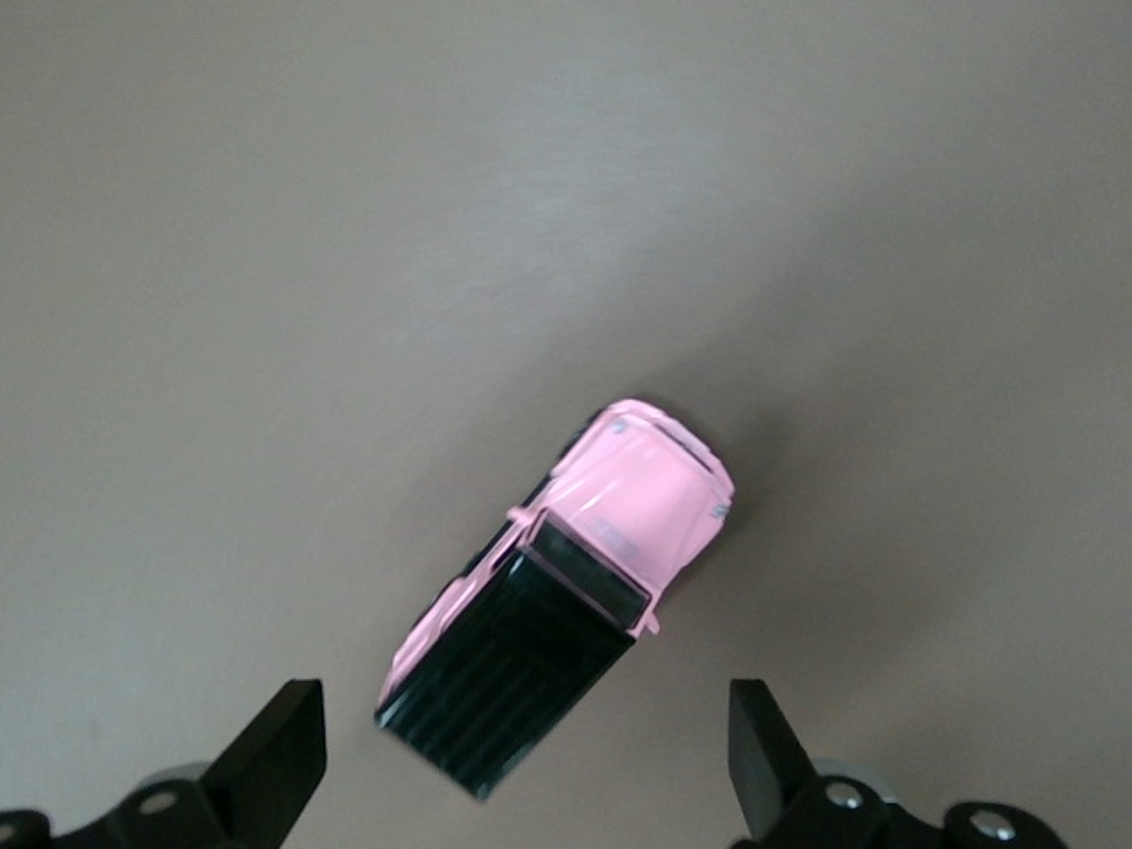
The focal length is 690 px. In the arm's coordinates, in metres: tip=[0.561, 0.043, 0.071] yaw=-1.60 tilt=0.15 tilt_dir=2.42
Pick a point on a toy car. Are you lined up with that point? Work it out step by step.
Toy car: pixel (563, 591)
Going straight down, the gripper lands at: (540, 648)
Error right in the picture: about 0.007 m
Error up in the picture: about 0.016 m
Picture right, in the arm's axes = (cos(yaw), sin(yaw)) = (cos(-1.60), sin(-1.60)) = (-0.029, -1.000)
Picture up, in the arm's axes = (-sin(yaw), cos(yaw)) = (1.000, -0.029)
Move = error right * picture right + error up * picture up = 0.007 * (-0.029, -1.000) + 0.016 * (1.000, -0.029) = (0.016, -0.007) m
Target = tip + move = (0.561, 0.043) + (0.016, -0.007) = (0.577, 0.036) m
Distance to move = sqrt(0.016^2 + (-0.007)^2) = 0.017 m
Lined up (within 0.02 m)? 0.017 < 0.02, so yes
